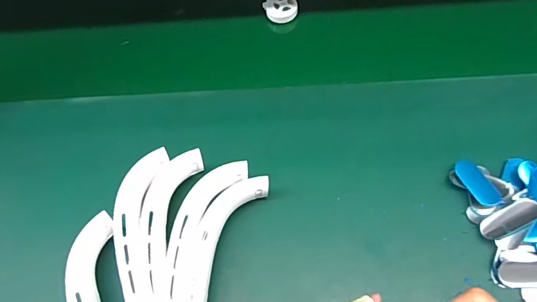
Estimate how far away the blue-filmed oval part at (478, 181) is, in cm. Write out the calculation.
Edge pixels: (456, 162), (497, 206)
Physical size ≈ 6.5 cm
Apparent size = sqrt((497 - 456)^2 + (206 - 162)^2) = 60 px
Focal length ≈ 380 px
Distance = focal length * physical size / apparent size = 380 * 6.5 / 60 = 41.2 cm
